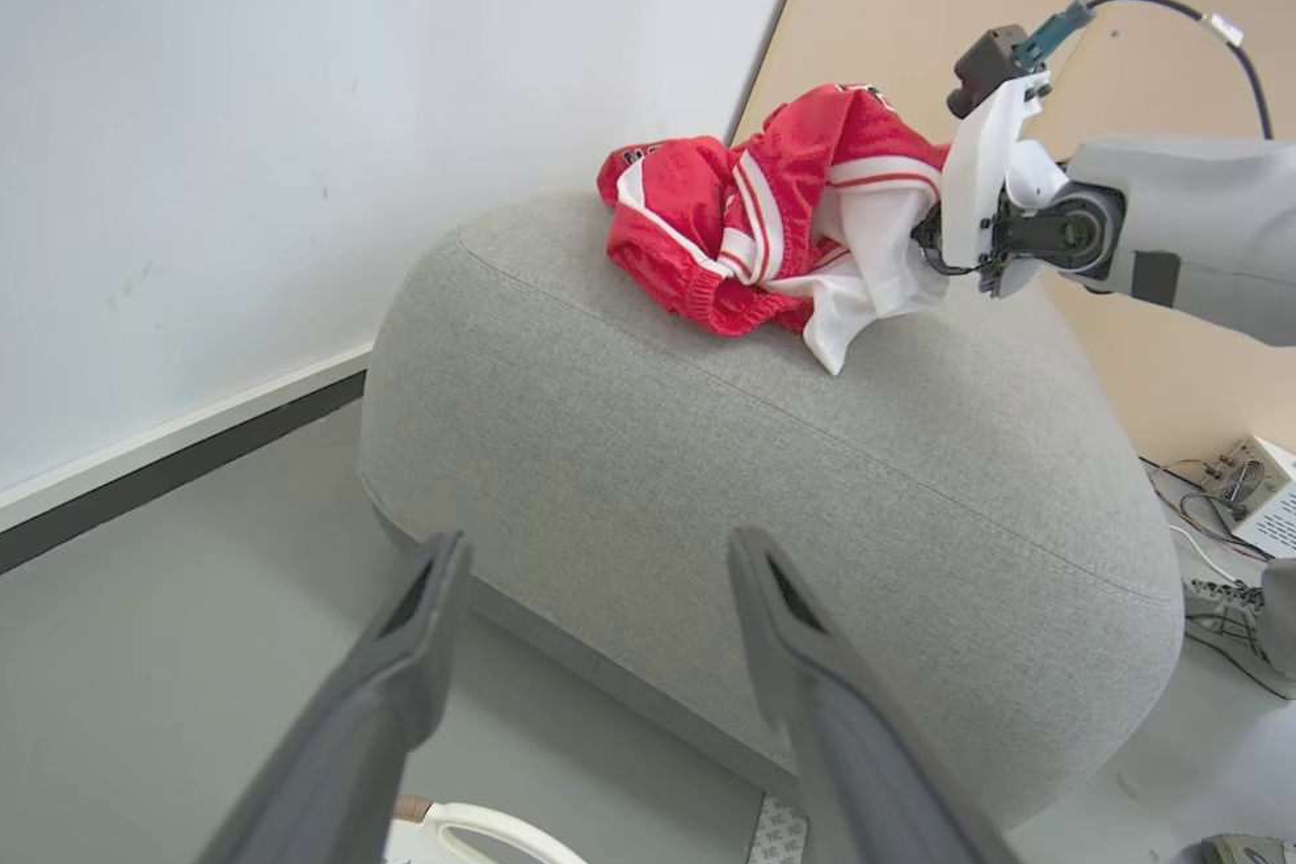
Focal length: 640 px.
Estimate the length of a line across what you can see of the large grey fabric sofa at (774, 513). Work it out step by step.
Physical size ≈ 54.1 cm
Edge pixels: (360, 422), (1181, 603)
Apparent size = √((1181 − 360)² + (603 − 422)²) = 841 px
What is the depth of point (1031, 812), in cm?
39.9
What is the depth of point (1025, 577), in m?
0.34
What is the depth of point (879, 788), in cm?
6.4
